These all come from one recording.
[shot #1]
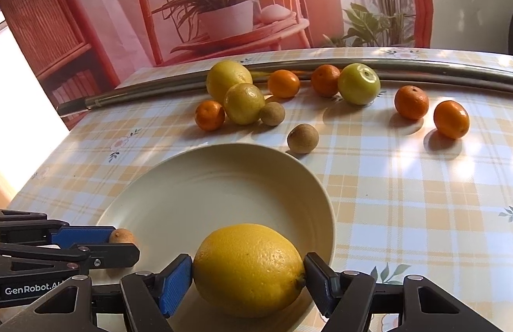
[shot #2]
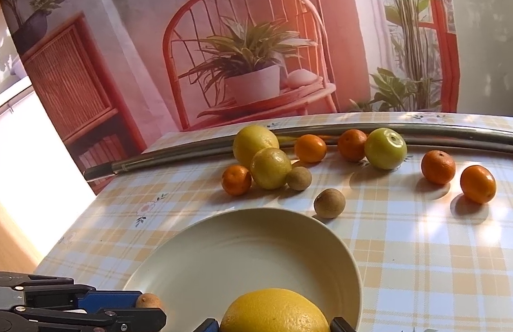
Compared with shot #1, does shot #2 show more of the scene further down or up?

Up

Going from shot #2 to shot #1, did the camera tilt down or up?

Down

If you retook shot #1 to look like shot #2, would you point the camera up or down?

Up

